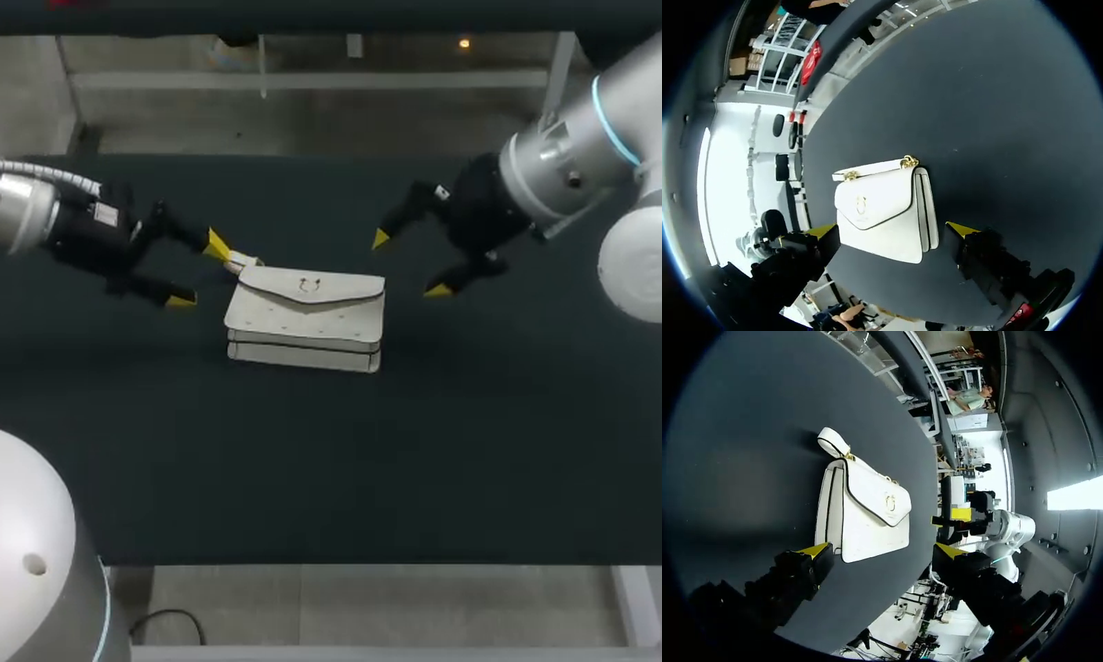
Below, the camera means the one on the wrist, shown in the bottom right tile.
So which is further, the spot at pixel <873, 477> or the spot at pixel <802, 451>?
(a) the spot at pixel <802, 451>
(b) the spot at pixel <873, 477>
b
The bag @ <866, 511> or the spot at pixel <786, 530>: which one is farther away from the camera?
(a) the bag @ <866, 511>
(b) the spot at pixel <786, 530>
a
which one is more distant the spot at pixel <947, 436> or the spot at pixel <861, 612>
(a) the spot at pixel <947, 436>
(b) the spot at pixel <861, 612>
a
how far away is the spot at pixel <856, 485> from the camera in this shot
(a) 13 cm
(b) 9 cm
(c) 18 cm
c
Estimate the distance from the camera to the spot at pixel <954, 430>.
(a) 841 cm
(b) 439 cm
b
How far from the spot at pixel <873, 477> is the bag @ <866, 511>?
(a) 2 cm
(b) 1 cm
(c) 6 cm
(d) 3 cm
c
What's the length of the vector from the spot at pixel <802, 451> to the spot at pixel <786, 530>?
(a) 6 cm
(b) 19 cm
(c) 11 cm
c
